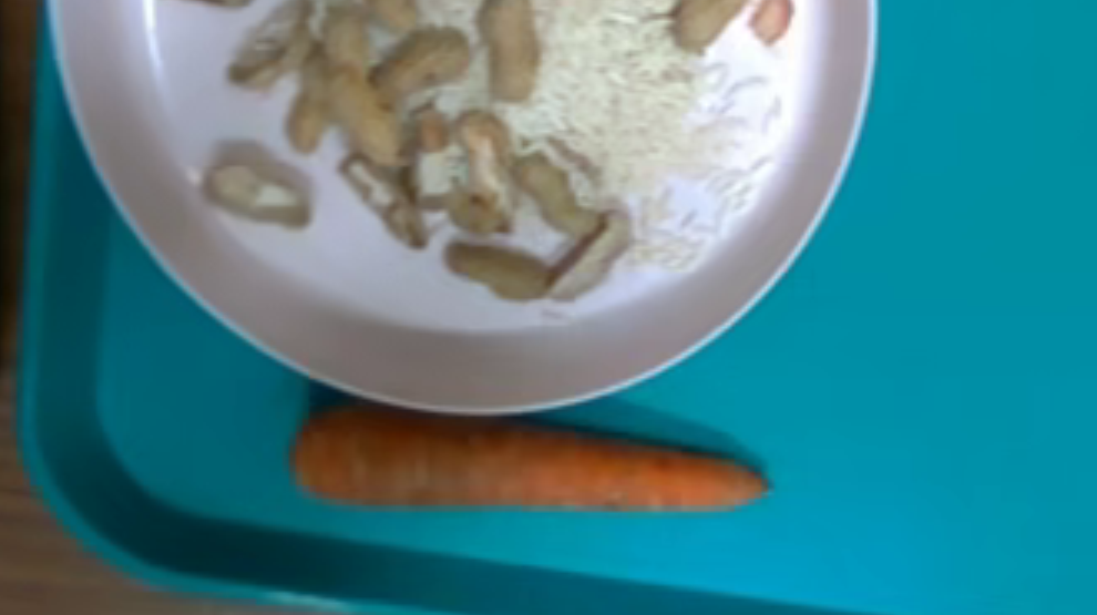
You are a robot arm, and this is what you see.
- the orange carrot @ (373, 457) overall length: 12.8 cm
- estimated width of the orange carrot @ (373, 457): 2.1 cm
